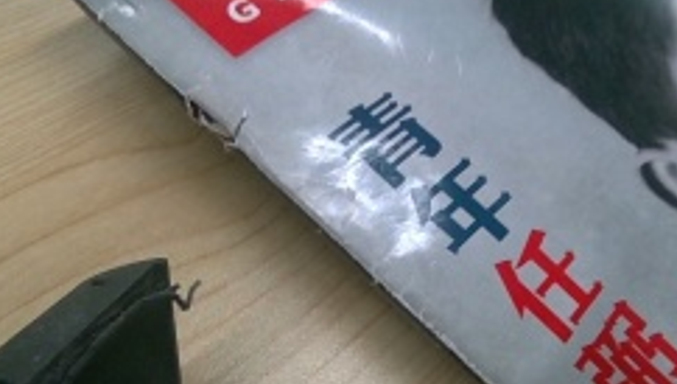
What distance separates the magazine at pixel (569, 124) from the camera? Reply in plain English.
Answer:
About 14.1 centimetres.
What distance separates the surface at (309, 186) from the camera? Reply in plain English.
Answer:
About 11.5 centimetres.
What distance separates the surface at (99, 169) from the camera? Reply in plain English.
Answer:
About 13.6 centimetres.
What distance separates the surface at (518, 183) from the camera? Reply in plain English.
Answer:
About 12.5 centimetres.
